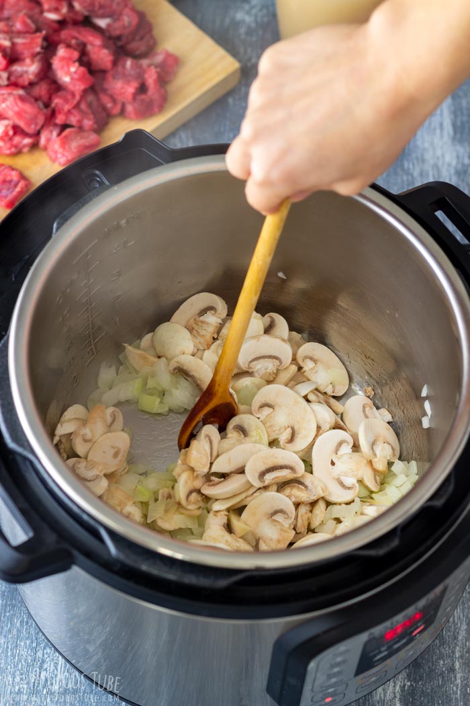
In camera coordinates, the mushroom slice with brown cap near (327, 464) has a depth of 605 millimetres.
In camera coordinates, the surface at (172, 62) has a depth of 752 millimetres.
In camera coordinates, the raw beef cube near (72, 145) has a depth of 716 millimetres.
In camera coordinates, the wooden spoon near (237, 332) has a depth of 562 millimetres.
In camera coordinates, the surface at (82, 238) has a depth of 553 millimetres.
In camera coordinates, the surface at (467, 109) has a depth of 787 millimetres.
